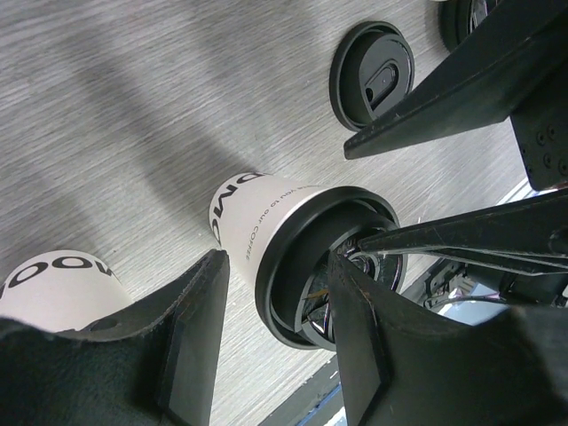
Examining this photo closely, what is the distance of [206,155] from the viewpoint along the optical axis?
0.239 meters

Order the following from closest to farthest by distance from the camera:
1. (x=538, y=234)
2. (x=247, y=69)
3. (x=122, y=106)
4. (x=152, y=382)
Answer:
(x=152, y=382) → (x=538, y=234) → (x=122, y=106) → (x=247, y=69)

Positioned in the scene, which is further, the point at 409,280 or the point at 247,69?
the point at 409,280

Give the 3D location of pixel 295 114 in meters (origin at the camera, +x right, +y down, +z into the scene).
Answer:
(0.009, -0.078, 0.268)

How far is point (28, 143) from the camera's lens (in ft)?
0.590

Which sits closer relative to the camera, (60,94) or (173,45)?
(60,94)

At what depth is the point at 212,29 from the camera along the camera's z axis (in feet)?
0.696

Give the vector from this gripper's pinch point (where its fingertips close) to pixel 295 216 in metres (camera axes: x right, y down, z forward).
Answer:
(0.009, -0.017, 0.017)

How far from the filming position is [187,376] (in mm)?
84

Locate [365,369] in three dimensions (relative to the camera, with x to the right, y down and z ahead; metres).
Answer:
(0.019, 0.037, 0.084)

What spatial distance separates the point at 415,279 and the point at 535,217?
393 millimetres

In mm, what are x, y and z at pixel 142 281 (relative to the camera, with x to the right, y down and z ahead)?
(-100, 47, 244)

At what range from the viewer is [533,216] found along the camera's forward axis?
0.343 ft

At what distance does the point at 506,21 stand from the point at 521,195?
579mm

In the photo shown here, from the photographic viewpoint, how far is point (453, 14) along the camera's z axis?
304mm

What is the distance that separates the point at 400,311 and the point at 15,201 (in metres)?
0.203

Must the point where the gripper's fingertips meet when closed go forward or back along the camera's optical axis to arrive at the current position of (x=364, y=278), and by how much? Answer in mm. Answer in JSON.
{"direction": "back", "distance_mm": 40}

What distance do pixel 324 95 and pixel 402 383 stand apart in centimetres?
25.0

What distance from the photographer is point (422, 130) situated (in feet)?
0.504

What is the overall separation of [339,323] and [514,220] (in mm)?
65

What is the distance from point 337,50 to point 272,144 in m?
0.089

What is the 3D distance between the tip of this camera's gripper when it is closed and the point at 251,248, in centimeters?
3.4

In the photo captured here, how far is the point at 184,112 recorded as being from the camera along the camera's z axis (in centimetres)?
22.0

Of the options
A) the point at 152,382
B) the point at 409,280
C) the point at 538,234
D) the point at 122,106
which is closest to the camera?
the point at 152,382

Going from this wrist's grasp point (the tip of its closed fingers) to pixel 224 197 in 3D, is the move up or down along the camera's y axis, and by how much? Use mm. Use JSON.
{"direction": "up", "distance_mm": 30}

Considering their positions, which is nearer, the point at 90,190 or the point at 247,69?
the point at 90,190

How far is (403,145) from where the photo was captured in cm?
16.9
